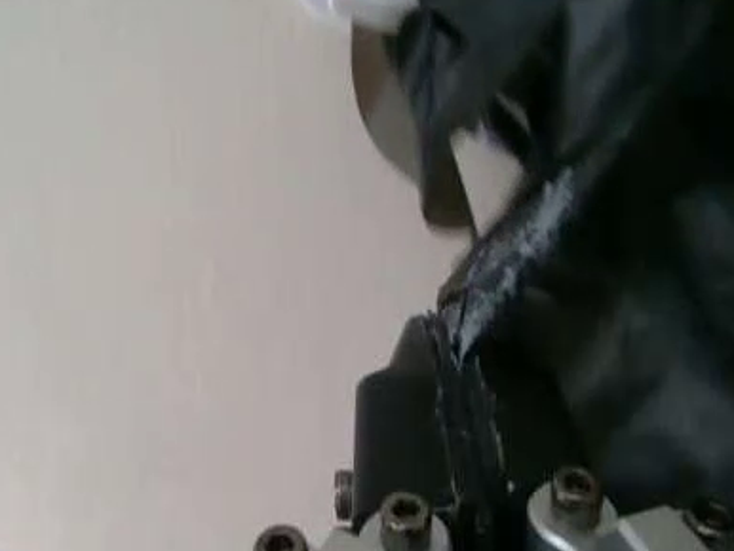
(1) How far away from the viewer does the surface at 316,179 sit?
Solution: 23.3 cm
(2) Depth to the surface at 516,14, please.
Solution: 13.2 cm
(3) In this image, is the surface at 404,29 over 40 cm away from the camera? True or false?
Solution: false
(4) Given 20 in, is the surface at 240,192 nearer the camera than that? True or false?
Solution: true
